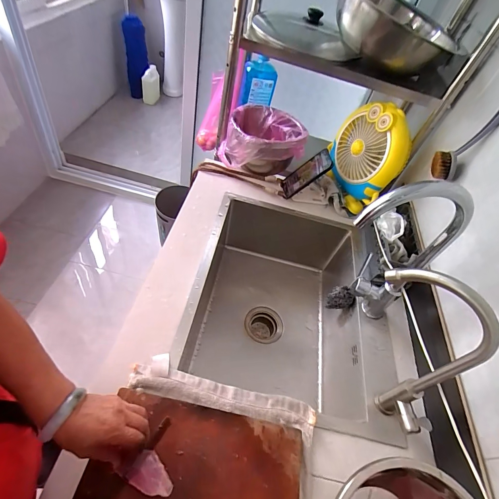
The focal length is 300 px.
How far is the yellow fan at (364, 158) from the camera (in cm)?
86.3
